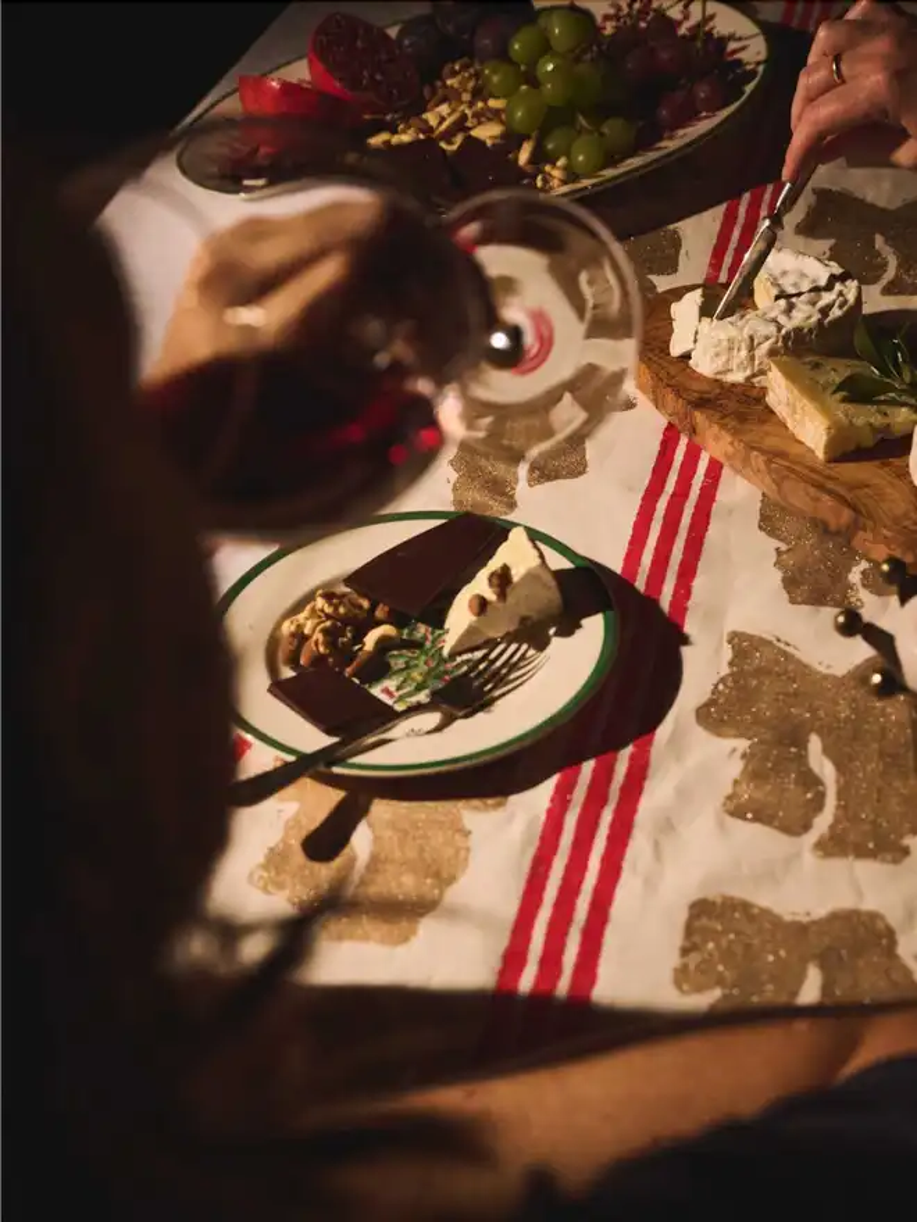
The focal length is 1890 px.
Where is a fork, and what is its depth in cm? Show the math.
Position in the image: (443, 703)
Edges: (229, 803), (538, 656)
Span in the image = sqrt((538 - 229)^2 + (803 - 656)^2) = 342 px
True span ≈ 14.9 cm
Distance from the camera = focal length * true span / span in the image = 1890 * 14.9 / 342 = 82.3 cm
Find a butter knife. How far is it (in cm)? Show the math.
Position in the image: (762, 245)
Edges: (719, 318), (813, 163)
Span in the image = sqrt((813 - 719)^2 + (318 - 163)^2) = 181 px
True span ≈ 10.2 cm
Distance from the camera = focal length * true span / span in the image = 1890 * 10.2 / 181 = 106.5 cm
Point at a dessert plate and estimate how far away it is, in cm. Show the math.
Position in the image: (413, 753)
Edges: (224, 628), (593, 689)
Span in the image = sqrt((593 - 224)^2 + (689 - 628)^2) = 374 px
True span ≈ 16.5 cm
Distance from the camera = focal length * true span / span in the image = 1890 * 16.5 / 374 = 83.4 cm
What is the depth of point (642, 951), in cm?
76.2
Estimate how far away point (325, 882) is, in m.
0.792
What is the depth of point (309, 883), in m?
0.791
